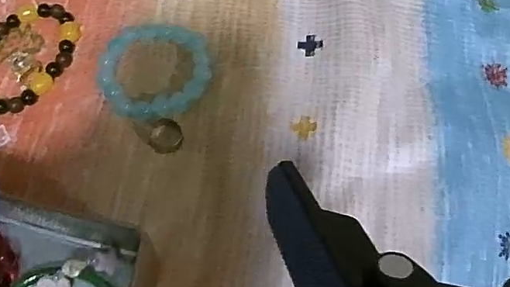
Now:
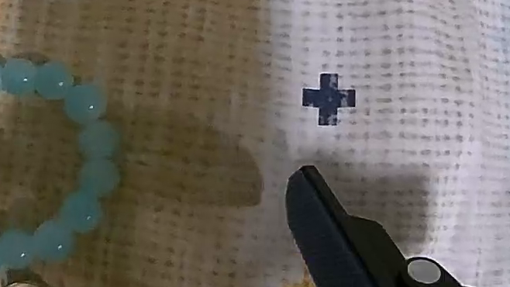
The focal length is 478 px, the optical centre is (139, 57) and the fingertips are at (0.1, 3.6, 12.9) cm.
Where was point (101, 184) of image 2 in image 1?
[204, 76]
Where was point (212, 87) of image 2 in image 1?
[256, 36]
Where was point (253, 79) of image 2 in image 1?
[275, 34]
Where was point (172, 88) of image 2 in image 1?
[237, 37]
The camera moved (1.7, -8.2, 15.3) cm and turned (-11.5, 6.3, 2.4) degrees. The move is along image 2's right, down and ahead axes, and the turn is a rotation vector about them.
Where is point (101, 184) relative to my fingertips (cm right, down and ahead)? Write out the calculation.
Same point in image 1: (204, 76)
Lens distortion: small
Without the rotation = (204, 76) rotated by (11.5, -6.3, -2.4) degrees = (150, -22)
Shift in y = -22 - 184 = -206 px
Pixels from centre = -22 - 57 = -79 px
Depth = (focal length * move down - pixels from centre * move ahead) / shift = (478 * (-8.2) - (-79) * 15.3) / (-206) = (-3919.6 - (-1208.7)) / (-206) = -2710.9 / (-206) = 13.2 cm
Right of the camera = (x - centre x) * depth / focal length = (101 - 139) * 13.2 / 478 = -1.0 cm
Down from the camera = (y - centre y) * depth / focal length = (184 - 57) * 13.2 / 478 = 3.5 cm
Offset = (right, down, depth) - fingertips = (-1.0, 3.5, 13.2) - (0.1, 3.6, 12.9) = (-1.1, -0.1, 0.3) cm
Would closing now pinch that exact spot? yes
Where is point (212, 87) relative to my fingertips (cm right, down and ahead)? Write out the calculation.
Same point in image 1: (256, 36)
Lens distortion: small
Without the rotation = (256, 36) rotated by (11.5, -6.3, -2.4) degrees = (201, -65)
Shift in y = -65 - 87 = -152 px
Pixels from centre = -65 - 57 = -122 px
Depth = (focal length * move down - pixels from centre * move ahead) / shift = (478 * (-8.2) - (-122) * 15.3) / (-152) = (-3919.6 - (-1866.6)) / (-152) = -2053 / (-152) = 13.5 cm
Right of the camera = (x - centre x) * depth / focal length = (212 - 139) * 13.5 / 478 = 2.1 cm
Down from the camera = (y - centre y) * depth / focal length = (87 - 57) * 13.5 / 478 = 0.8 cm
Offset = (right, down, depth) - fingertips = (2.1, 0.8, 13.5) - (0.1, 3.6, 12.9) = (2.0, -2.8, 0.6) cm
Would closing now pinch that exact spot? no
